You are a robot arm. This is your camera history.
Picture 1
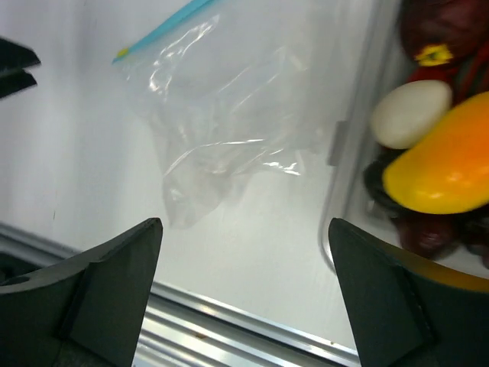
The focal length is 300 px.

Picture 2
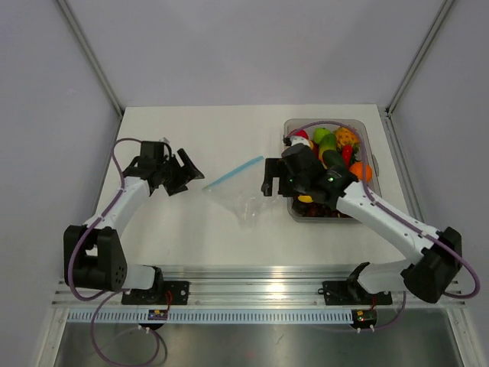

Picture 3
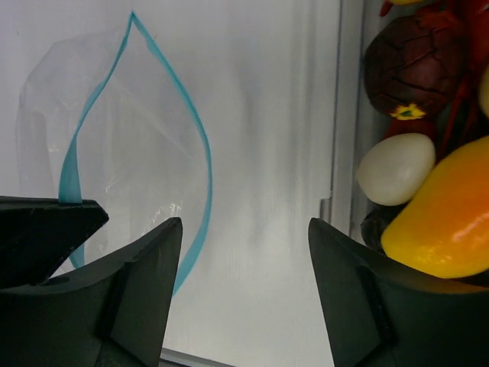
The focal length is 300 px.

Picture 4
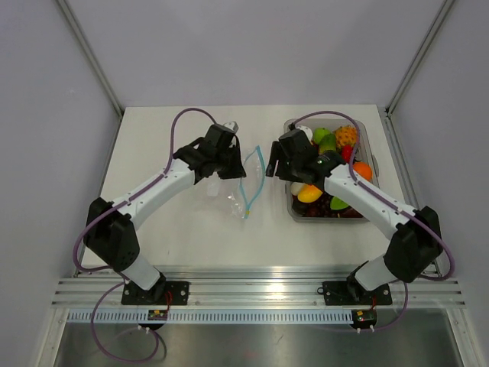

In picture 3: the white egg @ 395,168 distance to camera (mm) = 211
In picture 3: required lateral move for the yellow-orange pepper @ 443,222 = right
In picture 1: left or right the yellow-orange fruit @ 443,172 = right
